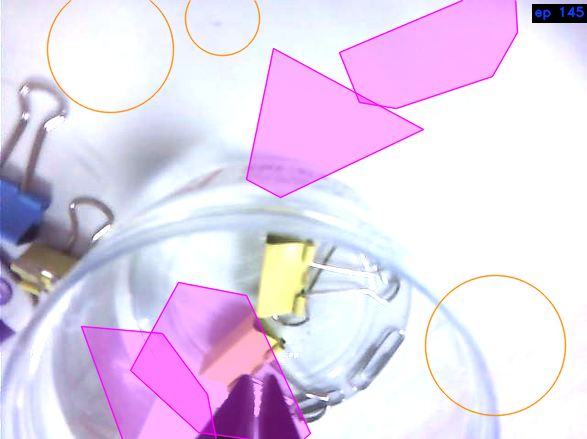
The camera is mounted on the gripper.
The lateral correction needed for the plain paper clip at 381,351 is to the right.
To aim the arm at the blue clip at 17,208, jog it three inches left and one inch up.
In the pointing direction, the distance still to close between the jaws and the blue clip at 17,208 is two inches.
